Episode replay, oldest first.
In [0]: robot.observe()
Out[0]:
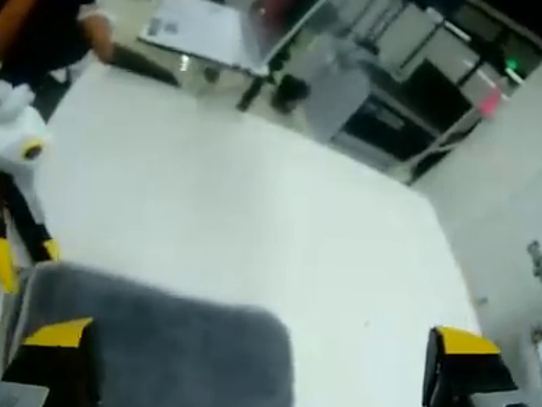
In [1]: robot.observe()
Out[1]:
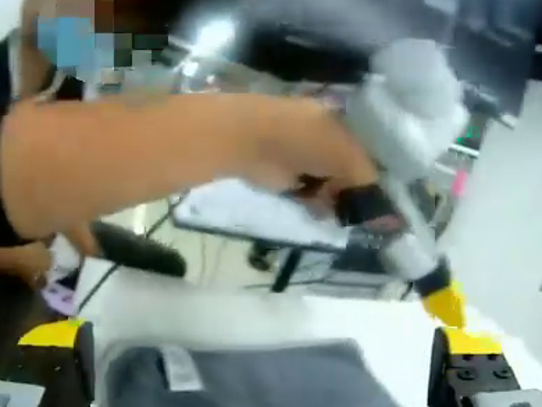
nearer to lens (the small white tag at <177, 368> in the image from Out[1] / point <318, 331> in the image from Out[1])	the small white tag at <177, 368> in the image from Out[1]
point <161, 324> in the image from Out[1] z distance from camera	1.0 ft
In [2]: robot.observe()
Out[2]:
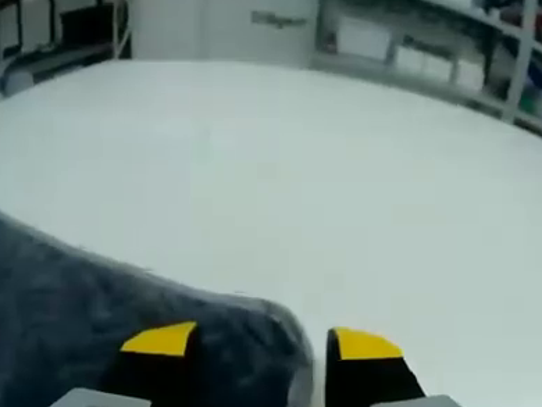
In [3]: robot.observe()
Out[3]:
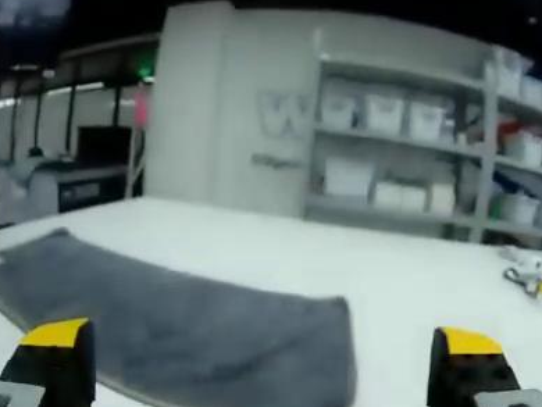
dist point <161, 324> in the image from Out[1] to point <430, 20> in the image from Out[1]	2.0 ft
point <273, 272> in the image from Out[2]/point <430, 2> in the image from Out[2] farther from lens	point <430, 2> in the image from Out[2]
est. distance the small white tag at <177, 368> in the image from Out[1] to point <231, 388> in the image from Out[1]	0.2 ft
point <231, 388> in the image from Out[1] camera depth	0.8 ft
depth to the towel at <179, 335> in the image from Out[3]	1.2 ft
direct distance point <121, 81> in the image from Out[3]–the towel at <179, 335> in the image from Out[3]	13.1 ft
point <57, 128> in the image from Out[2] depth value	1.1 ft
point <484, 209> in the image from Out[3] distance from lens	6.3 ft
